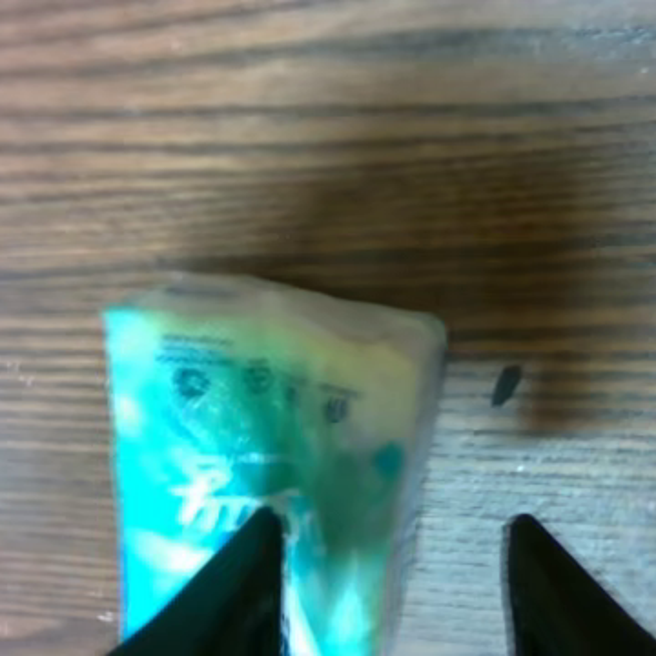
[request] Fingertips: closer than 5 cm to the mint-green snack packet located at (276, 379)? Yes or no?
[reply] yes
